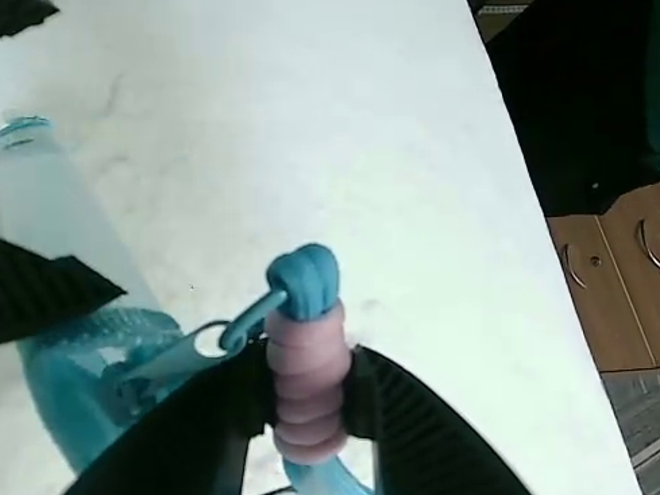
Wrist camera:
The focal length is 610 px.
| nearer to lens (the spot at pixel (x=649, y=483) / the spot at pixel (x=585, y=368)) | The spot at pixel (x=585, y=368) |
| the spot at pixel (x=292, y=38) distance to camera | 41.7 centimeters |
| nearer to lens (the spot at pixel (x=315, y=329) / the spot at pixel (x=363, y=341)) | The spot at pixel (x=315, y=329) |
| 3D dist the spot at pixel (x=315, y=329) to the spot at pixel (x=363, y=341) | 27.2 centimeters |
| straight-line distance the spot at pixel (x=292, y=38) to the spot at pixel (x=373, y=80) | 6.4 centimeters |
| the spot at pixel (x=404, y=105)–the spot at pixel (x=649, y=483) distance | 132.5 centimeters |
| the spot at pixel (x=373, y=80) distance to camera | 43.9 centimeters |
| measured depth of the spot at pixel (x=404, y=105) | 44.6 centimeters |
